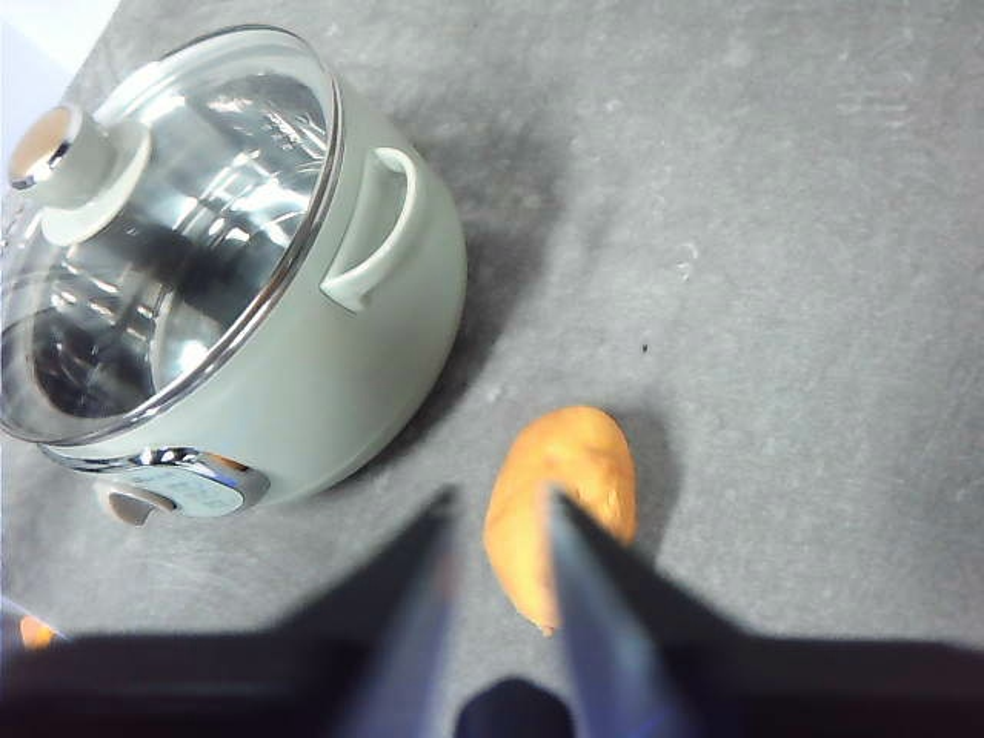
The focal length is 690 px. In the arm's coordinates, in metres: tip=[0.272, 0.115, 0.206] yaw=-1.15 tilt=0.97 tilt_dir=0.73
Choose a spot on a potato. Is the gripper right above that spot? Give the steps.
Potato: pixel (572, 449)
Going straight down, the gripper lands at: (691, 649)
Error right in the picture ≈ -0.030 m
Error up in the picture ≈ 0.073 m
Picture right, in the arm's axes = (cos(yaw), sin(yaw)) = (cos(-1.15), sin(-1.15)) = (0.408, -0.913)
Picture up, in the arm's axes = (-sin(yaw), cos(yaw)) = (0.913, 0.408)
Move = error right · picture right + error up · picture up = -0.030 · (0.408, -0.913) + 0.073 · (0.913, 0.408) = (0.054, 0.057) m
New position = tip + move = (0.272, 0.115) + (0.054, 0.057) = (0.326, 0.172) m
Length of the move = √(0.054² + 0.057²) = 0.079 m
Lined up (within 0.02 m)? 0.079 ≥ 0.02, so no
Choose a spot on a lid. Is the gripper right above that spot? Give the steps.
Lid: pixel (148, 288)
Going straight down, the gripper lands at: (691, 649)
Error right in the picture ≈ -0.303 m
Error up in the picture ≈ 0.222 m
Picture right, in the arm's axes = (cos(yaw), sin(yaw)) = (cos(-1.15), sin(-1.15)) = (0.408, -0.913)
Picture up, in the arm's axes = (-sin(yaw), cos(yaw)) = (0.913, 0.408)
Move = error right · picture right + error up · picture up = -0.303 · (0.408, -0.913) + 0.222 · (0.913, 0.408) = (0.079, 0.367) m
New position = tip + move = (0.272, 0.115) + (0.079, 0.367) = (0.351, 0.482) m
Length of the move = √(0.079² + 0.367²) = 0.375 m
Lined up (within 0.02 m)? 0.375 ≥ 0.02, so no
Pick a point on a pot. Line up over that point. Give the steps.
Pot: pixel (234, 249)
Going straight down, the gripper lands at: (691, 649)
Error right in the picture ≈ -0.238 m
Error up in the picture ≈ 0.236 m
Picture right, in the arm's axes = (cos(yaw), sin(yaw)) = (cos(-1.15), sin(-1.15)) = (0.408, -0.913)
Picture up, in the arm's axes = (-sin(yaw), cos(yaw)) = (0.913, 0.408)
Move = error right · picture right + error up · picture up = -0.238 · (0.408, -0.913) + 0.236 · (0.913, 0.408) = (0.118, 0.314) m
New position = tip + move = (0.272, 0.115) + (0.118, 0.314) = (0.390, 0.429) m
Length of the move = √(0.118² + 0.314²) = 0.335 m
Already lined up (within 0.02 m)? 0.335 ≥ 0.02, so no
